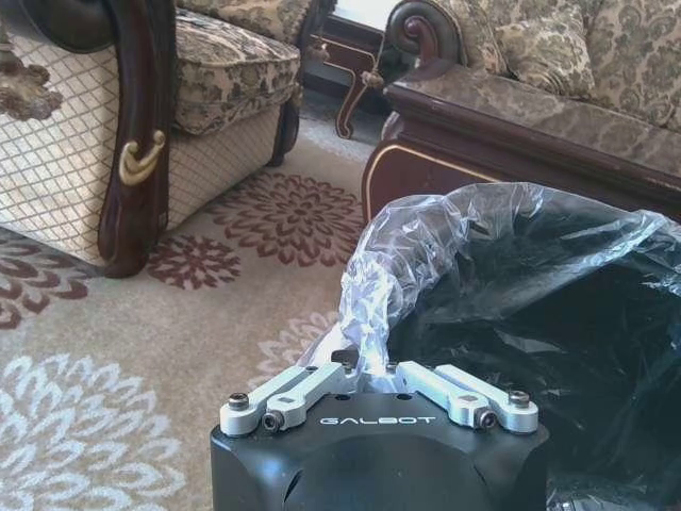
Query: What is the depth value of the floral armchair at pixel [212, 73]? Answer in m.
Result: Depth: 0.843 m.
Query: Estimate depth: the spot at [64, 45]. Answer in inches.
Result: The spot at [64, 45] sits about 22.2 in away.
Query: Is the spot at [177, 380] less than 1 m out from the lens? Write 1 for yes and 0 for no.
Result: 1
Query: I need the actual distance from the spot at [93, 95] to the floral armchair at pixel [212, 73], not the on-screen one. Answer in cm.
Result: Approximately 24.6 cm.
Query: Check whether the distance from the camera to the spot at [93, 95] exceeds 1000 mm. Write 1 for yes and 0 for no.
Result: 0
